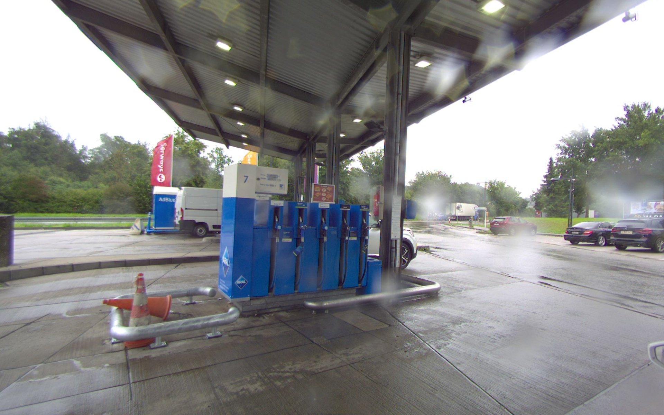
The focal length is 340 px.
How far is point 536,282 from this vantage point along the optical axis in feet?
23.9

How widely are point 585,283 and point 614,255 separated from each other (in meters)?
7.79

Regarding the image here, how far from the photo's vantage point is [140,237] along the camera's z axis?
15099mm

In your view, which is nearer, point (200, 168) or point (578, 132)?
point (200, 168)

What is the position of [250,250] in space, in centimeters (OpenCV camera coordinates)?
(-116, 54, 471)

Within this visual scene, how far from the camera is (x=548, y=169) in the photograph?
46296 mm

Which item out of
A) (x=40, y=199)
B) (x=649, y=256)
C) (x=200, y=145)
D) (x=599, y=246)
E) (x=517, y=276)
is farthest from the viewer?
(x=200, y=145)

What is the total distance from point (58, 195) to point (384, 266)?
42613mm

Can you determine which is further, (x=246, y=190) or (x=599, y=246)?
(x=599, y=246)

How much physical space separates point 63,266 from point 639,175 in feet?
176

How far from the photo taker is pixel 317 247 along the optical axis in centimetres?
538

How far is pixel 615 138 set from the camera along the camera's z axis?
42.0 meters

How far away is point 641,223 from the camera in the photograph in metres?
16.4

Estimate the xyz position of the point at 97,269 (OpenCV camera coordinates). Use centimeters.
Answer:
(-525, 126, 754)

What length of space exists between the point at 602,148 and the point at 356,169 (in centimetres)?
3806

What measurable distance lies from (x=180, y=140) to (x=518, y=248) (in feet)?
127

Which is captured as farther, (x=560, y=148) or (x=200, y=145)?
(x=560, y=148)

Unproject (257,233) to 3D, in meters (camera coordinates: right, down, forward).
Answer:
(-1.08, 0.32, 4.76)

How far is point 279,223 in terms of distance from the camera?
5.34 m

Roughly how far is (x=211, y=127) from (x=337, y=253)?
57.9ft

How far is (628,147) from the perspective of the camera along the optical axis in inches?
1647

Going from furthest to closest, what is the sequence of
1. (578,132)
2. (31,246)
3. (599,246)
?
(578,132), (599,246), (31,246)

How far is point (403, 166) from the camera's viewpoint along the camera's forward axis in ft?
21.4
